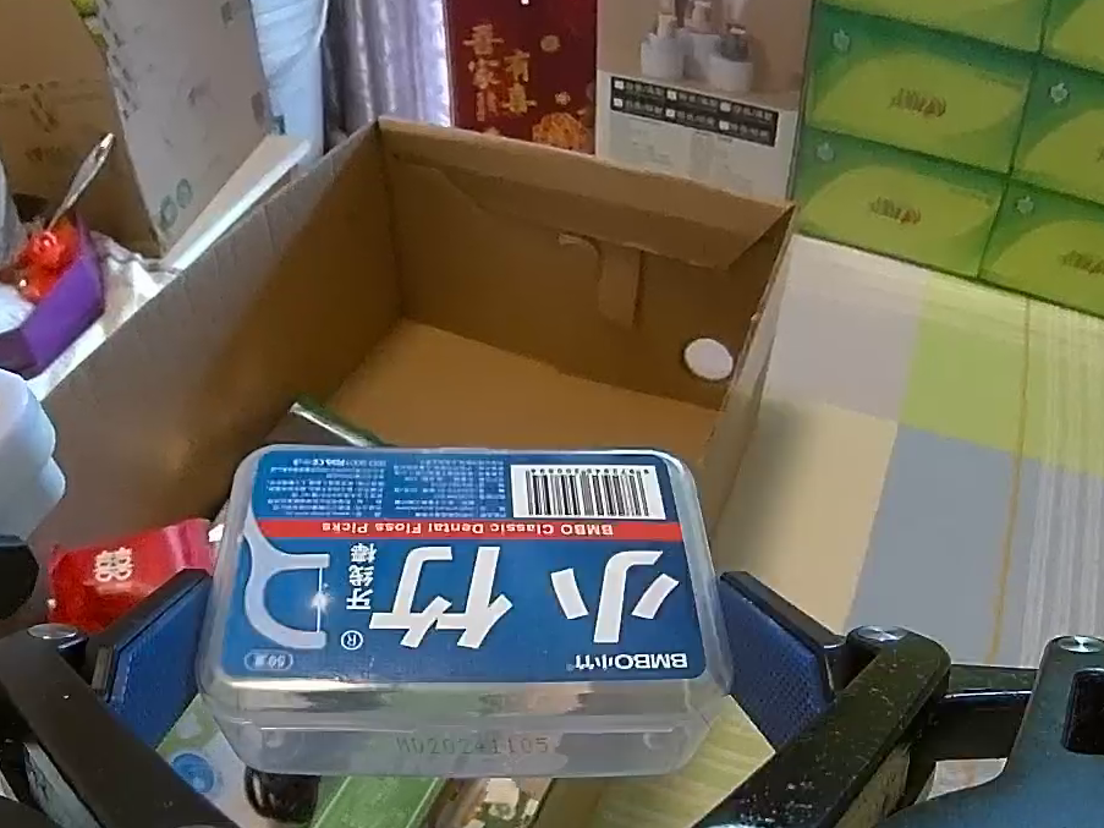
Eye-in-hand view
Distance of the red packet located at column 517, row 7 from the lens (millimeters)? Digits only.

537

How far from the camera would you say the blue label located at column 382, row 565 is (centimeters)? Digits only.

13.0

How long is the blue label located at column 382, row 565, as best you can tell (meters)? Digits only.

0.067

